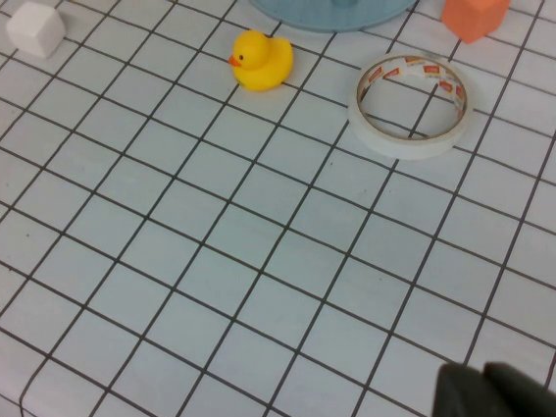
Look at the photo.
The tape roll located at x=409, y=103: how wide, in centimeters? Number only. 9.3
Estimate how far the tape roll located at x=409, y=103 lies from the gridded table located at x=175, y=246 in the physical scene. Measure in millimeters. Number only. 222
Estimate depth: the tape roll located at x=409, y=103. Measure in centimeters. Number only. 47.9
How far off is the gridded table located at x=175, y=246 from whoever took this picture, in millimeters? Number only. 432
